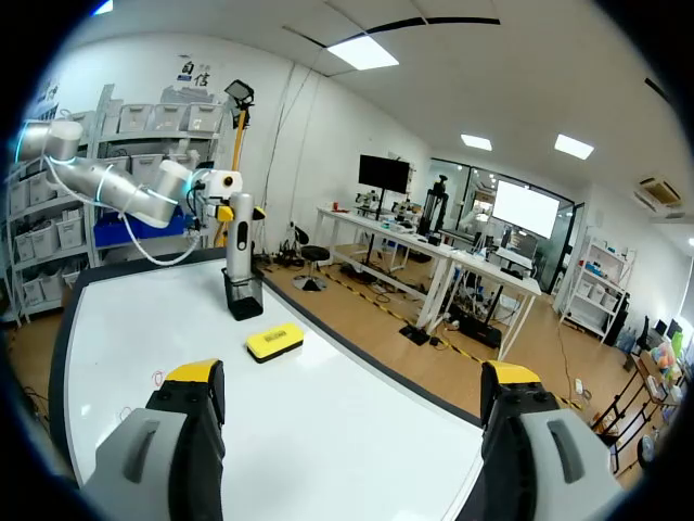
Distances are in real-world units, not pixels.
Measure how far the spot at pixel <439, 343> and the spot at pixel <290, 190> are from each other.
8.2 ft

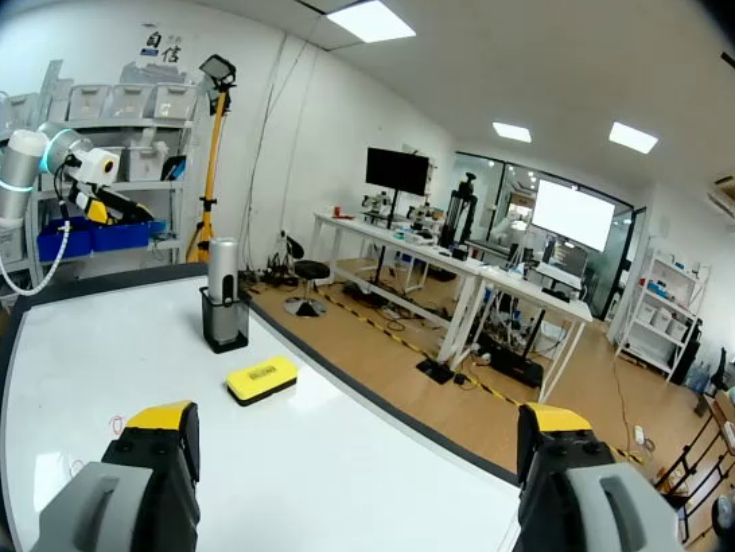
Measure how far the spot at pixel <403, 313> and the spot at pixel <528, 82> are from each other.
9.4 ft

